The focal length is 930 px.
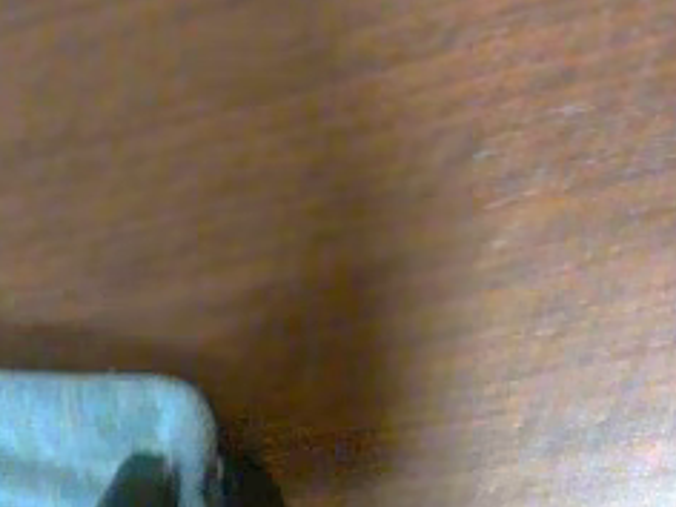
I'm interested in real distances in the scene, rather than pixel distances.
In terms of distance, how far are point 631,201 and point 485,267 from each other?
0.047 feet

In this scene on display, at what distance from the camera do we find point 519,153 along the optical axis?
0.091 metres

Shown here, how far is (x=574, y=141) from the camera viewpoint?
90 millimetres

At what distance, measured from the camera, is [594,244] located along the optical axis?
9.2cm

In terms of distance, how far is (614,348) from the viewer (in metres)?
0.093

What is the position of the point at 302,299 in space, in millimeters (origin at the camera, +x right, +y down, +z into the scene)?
(-4, 5, 93)

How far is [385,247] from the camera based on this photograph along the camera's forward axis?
0.302ft

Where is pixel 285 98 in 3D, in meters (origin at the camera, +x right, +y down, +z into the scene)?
(-0.005, -0.015, 0.090)

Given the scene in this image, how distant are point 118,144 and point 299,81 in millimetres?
19

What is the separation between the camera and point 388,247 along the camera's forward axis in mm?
92

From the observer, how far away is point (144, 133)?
0.297ft

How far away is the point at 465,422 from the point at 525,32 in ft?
0.123

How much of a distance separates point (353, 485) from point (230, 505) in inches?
0.52

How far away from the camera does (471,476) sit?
9.6cm

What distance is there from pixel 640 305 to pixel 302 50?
0.131 ft

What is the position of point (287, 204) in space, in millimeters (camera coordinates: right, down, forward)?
(-5, -5, 91)

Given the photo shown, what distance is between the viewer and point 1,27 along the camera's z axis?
0.292 feet
